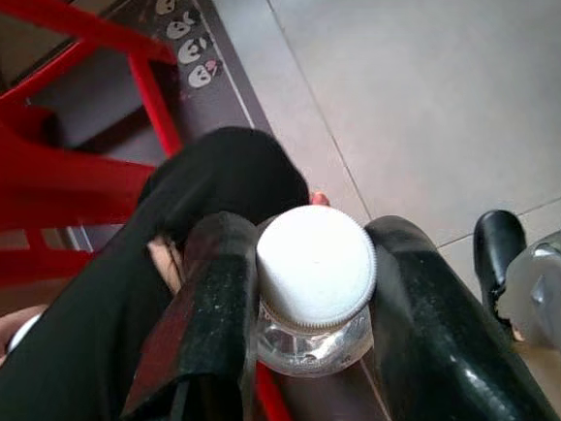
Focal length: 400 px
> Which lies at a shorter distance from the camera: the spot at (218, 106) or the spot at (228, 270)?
the spot at (228, 270)
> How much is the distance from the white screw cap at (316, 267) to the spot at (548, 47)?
around 69.9 cm
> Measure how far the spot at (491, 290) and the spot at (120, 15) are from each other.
around 85.4 cm
